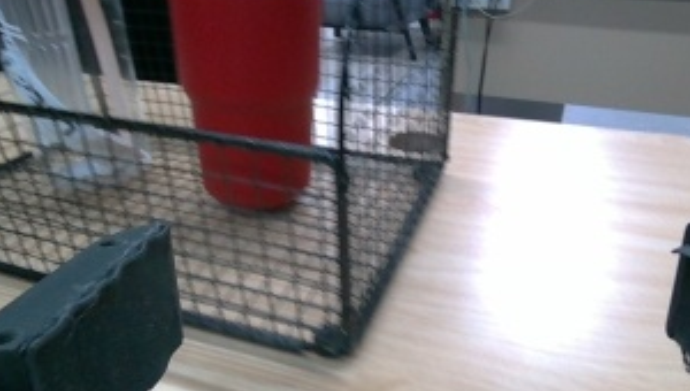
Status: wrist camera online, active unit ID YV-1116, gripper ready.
Q: What depth does the camera see the red metal cup at (244, 79) at (cm)? Just the number.
A: 27.1
Q: Work out how far the point at (309, 35) is from the camera's viewpoint. (in cm) Just the number.
A: 27.9
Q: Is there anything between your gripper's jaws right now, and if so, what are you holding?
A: Nothing, the gripper is open.
Q: Which is further into the scene, the point at (24, 49) or the light wooden counter at (675, 24)?
A: light wooden counter at (675, 24)
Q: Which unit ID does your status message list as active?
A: The active unit ID is YV-1116.
Q: Report the point-to-point distance between the point at (309, 79) and the red metal cup at (244, 79). (in cm) Just the number.
A: 3.9
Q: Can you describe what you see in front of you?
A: A black wire mesh basket sits on a light wood-grain surface, with a red tumbler and a clear item with dark markings inside it. Bright light reflects off the surface to the right of the basket. Dark gripper jaws show at the left and right edges, and part of a chair is visible in the background.
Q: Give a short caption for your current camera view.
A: Red tumbler in a black mesh basket
